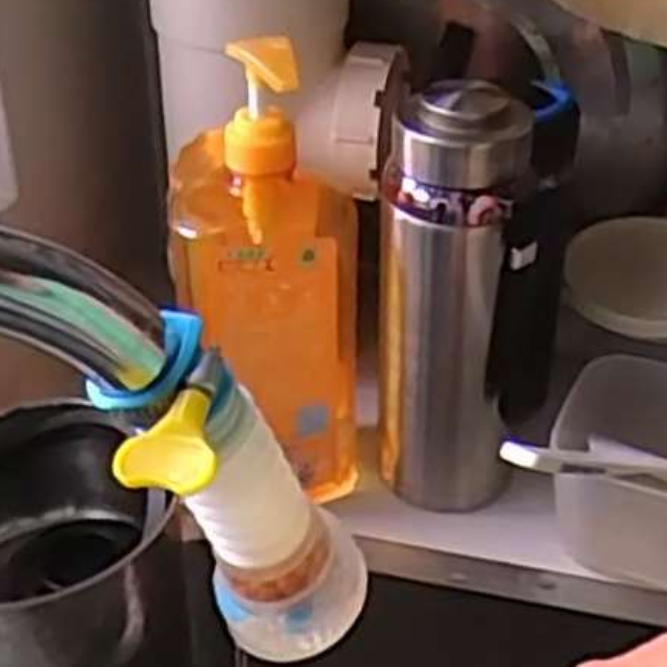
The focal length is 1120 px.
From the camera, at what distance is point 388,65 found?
2.052ft

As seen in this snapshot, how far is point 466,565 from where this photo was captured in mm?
613

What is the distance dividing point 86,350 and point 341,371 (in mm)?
350

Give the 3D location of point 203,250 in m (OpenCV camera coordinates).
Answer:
(-0.064, -0.041, 0.553)

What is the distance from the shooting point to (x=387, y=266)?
578mm

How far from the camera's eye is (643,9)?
21.81 inches

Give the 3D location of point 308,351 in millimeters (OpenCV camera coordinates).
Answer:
(-13, 9, 593)

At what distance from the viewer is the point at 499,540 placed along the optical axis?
627 mm

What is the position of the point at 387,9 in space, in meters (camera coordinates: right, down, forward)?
(0.033, -0.202, 0.684)

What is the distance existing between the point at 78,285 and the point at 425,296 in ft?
1.072

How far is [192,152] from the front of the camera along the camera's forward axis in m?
0.597

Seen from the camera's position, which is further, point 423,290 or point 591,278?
point 591,278

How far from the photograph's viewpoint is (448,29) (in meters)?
0.688

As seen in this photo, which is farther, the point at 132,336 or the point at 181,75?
the point at 181,75

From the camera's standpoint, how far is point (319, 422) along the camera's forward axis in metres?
0.627

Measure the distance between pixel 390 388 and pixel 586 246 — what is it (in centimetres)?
17.9

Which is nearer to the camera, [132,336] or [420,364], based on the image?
[132,336]

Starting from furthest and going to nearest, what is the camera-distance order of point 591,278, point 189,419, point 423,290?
1. point 591,278
2. point 423,290
3. point 189,419

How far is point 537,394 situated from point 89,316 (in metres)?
0.517

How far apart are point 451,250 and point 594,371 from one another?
0.484ft

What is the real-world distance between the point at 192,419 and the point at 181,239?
29.9cm

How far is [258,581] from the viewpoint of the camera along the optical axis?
1.097 ft

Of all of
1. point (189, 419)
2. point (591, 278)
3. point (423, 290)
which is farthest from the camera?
point (591, 278)
